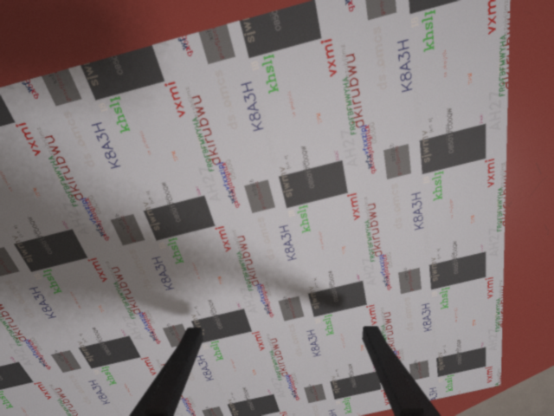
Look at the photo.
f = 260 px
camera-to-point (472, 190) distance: 0.116 m.
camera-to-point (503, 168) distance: 0.114 m.
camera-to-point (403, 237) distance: 0.122 m.
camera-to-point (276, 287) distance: 0.128 m.
